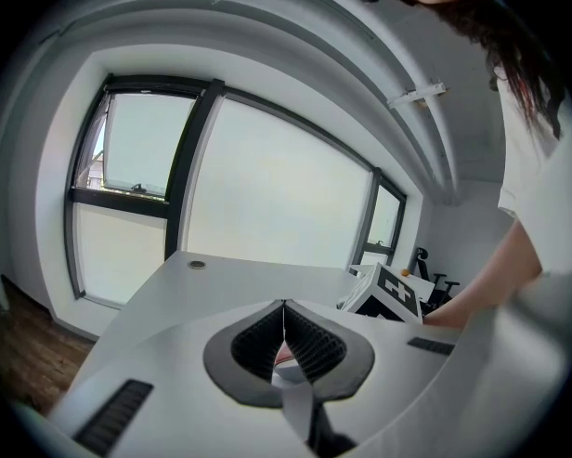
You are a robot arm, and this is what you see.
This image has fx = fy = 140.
what is distance of pixel [309, 137] to the camera
(in inches) A rough figure will do.
Answer: 40 in.
what is distance of pixel [315, 158] to the camera
(in inches) A rough figure will do.
Answer: 42 in.
what is distance of pixel [247, 176] to the camera
(in inches) A rough figure will do.
Answer: 35 in.
what is distance of pixel [174, 311] to the camera
(in inches) A rough figure will do.
Answer: 8 in.
